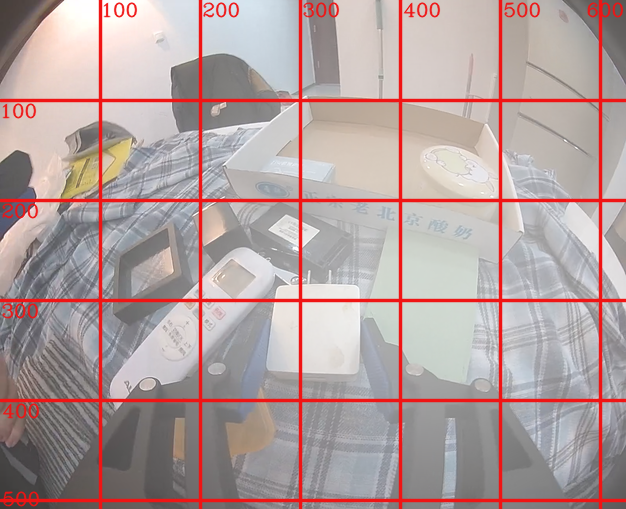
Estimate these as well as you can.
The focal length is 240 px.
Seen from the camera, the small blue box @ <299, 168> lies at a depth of 20.3 cm.
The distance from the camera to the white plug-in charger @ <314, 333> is 11.2 cm.
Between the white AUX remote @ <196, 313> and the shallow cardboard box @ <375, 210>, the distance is 13.5 cm.
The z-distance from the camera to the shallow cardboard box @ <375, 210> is 16.1 cm.
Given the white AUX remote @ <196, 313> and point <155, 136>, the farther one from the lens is point <155, 136>.
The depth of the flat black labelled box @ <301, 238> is 15.8 cm.
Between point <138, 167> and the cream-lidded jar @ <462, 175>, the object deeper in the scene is point <138, 167>.
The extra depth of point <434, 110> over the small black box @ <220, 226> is 6.5 cm.
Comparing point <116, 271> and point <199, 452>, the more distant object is point <116, 271>.
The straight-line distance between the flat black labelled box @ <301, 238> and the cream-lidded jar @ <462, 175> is 12.2 cm.
